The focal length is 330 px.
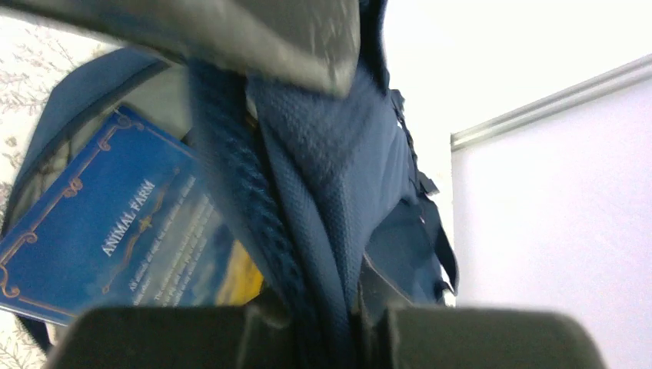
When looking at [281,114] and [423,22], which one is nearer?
[281,114]

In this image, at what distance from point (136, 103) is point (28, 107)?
7.0 centimetres

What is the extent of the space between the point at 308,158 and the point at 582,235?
551 mm

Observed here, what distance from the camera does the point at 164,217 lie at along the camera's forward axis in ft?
0.786

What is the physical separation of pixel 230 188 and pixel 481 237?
593 mm

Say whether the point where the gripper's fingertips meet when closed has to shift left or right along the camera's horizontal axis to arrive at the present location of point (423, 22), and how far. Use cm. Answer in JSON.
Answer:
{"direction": "right", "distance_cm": 14.7}

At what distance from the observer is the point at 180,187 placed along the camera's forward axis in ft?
0.843

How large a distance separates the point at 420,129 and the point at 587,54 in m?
0.279

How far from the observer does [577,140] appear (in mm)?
528

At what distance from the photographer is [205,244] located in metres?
0.249

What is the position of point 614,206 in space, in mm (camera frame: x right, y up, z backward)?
(401, -25, -462)

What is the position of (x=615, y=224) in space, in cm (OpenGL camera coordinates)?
(39.5, -5.0, -45.3)

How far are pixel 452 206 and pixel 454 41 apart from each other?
29.6 centimetres

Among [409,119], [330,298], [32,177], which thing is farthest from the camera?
[409,119]

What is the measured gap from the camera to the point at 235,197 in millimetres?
74

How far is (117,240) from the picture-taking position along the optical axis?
8.39 inches

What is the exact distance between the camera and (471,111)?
2.216ft

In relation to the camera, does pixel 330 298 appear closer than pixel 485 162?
Yes

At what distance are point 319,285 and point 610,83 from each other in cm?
66.1

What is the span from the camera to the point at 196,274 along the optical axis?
235 millimetres

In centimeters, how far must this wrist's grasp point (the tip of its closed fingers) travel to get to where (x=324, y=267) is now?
7.5

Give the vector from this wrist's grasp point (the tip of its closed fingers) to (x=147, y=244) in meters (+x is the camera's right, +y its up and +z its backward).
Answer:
(-0.122, -0.019, -0.074)

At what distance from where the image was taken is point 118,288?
0.200 m

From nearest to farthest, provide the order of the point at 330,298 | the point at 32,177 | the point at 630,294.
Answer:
the point at 330,298 → the point at 32,177 → the point at 630,294

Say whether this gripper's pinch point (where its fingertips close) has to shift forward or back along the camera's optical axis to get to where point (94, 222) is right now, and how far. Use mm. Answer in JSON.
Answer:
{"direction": "forward", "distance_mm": 61}

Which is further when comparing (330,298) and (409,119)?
(409,119)

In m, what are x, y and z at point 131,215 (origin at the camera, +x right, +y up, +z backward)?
(-0.135, -0.019, -0.226)
